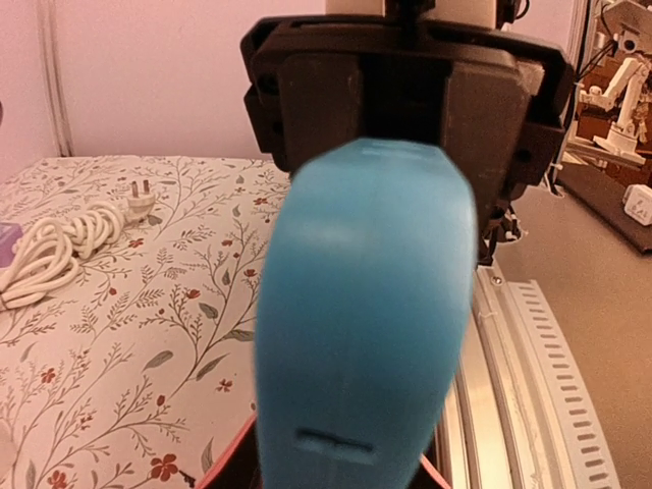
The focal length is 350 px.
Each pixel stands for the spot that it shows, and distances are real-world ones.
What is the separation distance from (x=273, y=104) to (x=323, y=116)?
2.4 centimetres

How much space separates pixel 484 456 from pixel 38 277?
39.4 cm

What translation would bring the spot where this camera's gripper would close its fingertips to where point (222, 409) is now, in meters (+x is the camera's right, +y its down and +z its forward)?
(-0.064, 0.055, 0.104)

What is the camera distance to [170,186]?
18.22 inches

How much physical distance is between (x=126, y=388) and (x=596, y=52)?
0.768 m

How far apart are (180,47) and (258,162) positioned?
267 millimetres

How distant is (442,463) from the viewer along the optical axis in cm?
17.2

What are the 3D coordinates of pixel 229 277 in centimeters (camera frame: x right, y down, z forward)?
(-8.4, 3.5, 30.6)

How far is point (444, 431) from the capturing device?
19.1 centimetres

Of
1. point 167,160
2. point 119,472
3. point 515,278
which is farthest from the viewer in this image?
point 167,160

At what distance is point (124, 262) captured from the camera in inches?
12.32

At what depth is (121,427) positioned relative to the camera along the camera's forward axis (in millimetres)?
173

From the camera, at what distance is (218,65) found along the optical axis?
1.764ft

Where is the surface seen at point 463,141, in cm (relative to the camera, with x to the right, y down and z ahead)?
(2.9, -2.0, 6.6)

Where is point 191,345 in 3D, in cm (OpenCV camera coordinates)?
(-9.7, 7.9, 23.7)

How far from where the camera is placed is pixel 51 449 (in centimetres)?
14.6

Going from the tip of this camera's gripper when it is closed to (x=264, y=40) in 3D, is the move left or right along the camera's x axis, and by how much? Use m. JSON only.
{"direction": "left", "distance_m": 0.018}

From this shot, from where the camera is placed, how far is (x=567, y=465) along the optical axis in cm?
15.4

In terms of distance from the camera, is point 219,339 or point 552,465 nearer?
point 552,465

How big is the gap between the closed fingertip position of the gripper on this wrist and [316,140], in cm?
7.7

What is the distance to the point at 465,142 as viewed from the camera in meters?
0.066

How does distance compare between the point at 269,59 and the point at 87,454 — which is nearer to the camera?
the point at 269,59

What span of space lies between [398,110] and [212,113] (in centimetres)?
58.1

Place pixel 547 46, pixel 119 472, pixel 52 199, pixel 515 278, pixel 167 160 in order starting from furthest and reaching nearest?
pixel 167 160 → pixel 52 199 → pixel 515 278 → pixel 119 472 → pixel 547 46

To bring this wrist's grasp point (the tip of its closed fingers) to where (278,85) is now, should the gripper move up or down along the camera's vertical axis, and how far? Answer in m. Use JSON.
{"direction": "up", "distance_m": 0.090}

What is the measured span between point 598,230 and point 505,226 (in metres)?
0.193
